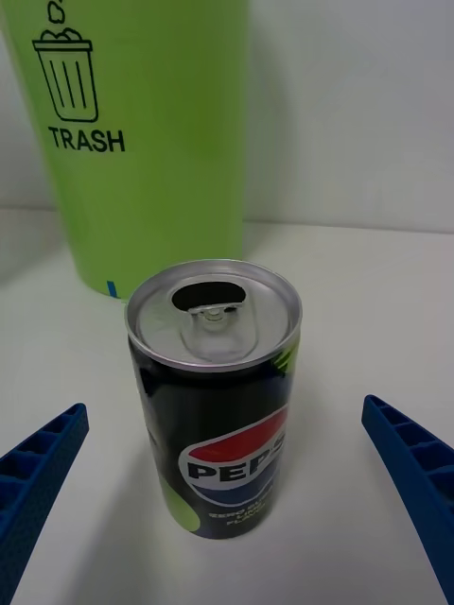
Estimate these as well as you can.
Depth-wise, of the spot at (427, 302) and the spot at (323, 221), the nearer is the spot at (427, 302).
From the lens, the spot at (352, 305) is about 28.0 centimeters away.
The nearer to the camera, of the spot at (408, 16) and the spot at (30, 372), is the spot at (30, 372).
